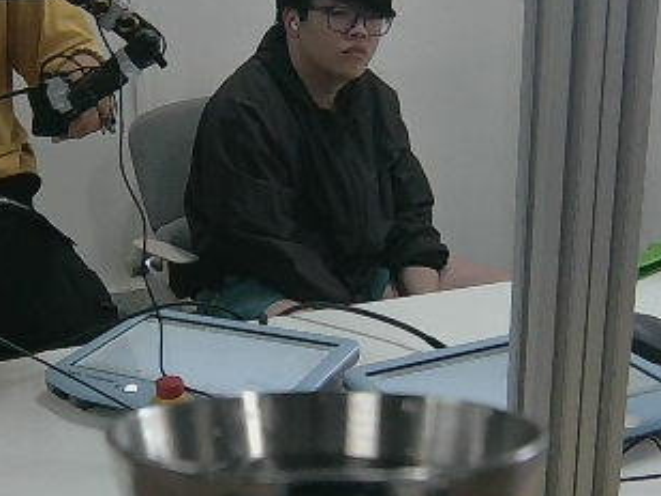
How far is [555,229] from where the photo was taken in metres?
0.532

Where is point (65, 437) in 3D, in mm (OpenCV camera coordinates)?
(-268, 192, 987)

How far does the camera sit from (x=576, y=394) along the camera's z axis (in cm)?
56.5

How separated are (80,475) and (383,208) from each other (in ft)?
3.804

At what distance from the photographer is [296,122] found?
1.879 meters

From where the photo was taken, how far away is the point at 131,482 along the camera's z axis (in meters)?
0.263

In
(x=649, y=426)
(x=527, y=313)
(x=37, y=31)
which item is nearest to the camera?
(x=527, y=313)

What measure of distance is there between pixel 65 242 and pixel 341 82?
693mm

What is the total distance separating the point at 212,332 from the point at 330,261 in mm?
795

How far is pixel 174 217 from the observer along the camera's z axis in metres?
2.103

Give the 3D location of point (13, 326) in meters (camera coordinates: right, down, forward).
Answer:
(-0.418, 0.103, 1.283)

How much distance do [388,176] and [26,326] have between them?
3.034 ft

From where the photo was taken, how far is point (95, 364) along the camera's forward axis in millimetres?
1079

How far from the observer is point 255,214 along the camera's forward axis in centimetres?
182.5

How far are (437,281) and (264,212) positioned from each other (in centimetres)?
40.9

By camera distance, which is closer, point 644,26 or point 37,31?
point 644,26

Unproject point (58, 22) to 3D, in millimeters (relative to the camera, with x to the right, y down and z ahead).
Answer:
(-402, -335, 1446)

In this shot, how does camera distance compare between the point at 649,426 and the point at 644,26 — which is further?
the point at 649,426

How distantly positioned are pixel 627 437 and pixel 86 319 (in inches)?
27.60

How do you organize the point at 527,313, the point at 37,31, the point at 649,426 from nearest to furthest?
the point at 527,313 → the point at 649,426 → the point at 37,31

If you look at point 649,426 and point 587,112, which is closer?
point 587,112

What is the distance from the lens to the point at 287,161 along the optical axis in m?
1.855

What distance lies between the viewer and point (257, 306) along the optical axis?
1.851 metres
